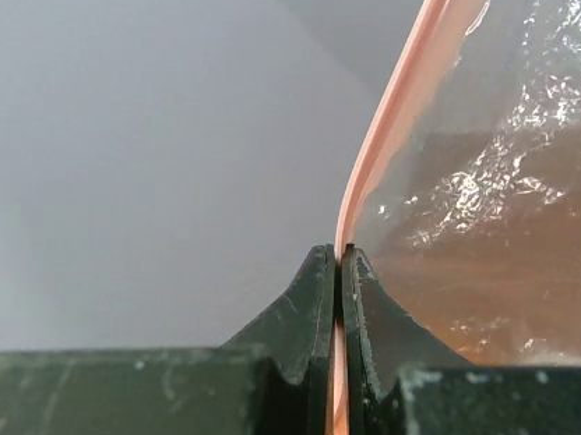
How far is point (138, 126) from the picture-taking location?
701 millimetres

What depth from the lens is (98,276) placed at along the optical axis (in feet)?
2.472

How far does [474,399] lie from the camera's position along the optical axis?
32mm

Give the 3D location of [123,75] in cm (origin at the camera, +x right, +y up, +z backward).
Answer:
(-20.1, 17.2, -67.7)

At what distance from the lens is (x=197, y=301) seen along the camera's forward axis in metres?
0.799

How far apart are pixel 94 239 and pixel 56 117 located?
161 mm

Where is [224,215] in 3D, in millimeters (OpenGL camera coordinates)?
(-89, 4, -768)

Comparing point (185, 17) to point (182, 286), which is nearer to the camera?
point (185, 17)

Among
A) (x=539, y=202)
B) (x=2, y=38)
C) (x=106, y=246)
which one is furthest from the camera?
(x=106, y=246)

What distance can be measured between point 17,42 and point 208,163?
258 mm

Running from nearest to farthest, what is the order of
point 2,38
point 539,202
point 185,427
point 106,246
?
point 185,427 < point 539,202 < point 2,38 < point 106,246

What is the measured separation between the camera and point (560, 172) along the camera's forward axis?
0.163m

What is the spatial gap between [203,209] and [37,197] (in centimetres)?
20.1

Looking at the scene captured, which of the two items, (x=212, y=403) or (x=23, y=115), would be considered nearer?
(x=212, y=403)

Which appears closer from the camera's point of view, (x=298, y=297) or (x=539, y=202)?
(x=298, y=297)

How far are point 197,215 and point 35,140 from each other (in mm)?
215

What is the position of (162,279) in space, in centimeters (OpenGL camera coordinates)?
(-17.3, -8.4, -77.7)

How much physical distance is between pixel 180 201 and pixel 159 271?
0.103 metres

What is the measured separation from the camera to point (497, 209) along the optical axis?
0.527 feet

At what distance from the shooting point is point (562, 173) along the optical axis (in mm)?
163

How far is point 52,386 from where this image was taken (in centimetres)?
3.5

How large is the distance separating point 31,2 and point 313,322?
66.8cm

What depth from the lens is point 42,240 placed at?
2.360 ft
